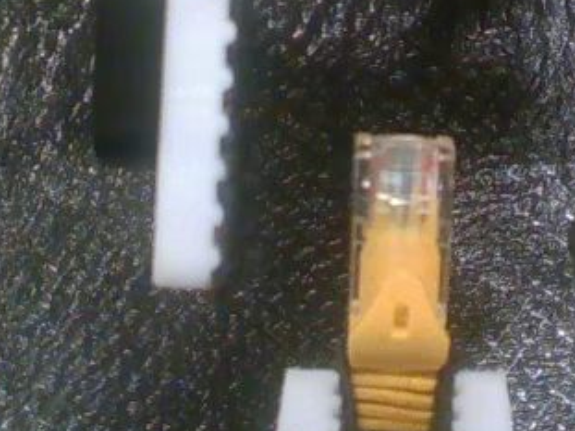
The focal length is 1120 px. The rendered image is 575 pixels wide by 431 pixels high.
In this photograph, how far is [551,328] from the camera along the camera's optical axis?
0.399 metres

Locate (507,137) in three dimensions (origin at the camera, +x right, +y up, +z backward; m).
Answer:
(0.080, 0.028, -0.405)

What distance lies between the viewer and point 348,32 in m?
0.415

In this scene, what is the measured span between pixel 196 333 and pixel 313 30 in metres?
0.119

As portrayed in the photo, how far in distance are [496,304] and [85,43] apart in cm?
17.9

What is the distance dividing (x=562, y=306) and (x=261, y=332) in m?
0.109

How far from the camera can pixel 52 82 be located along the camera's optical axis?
0.428 metres

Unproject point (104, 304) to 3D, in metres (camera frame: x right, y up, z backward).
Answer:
(-0.066, -0.032, -0.420)

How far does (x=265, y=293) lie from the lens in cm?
41.2

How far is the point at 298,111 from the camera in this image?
41.5cm

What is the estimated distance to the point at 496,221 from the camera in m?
0.403

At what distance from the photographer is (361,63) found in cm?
41.3

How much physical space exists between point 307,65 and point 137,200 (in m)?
0.079

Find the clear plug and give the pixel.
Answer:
[400,176]

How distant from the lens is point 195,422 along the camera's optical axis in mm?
412
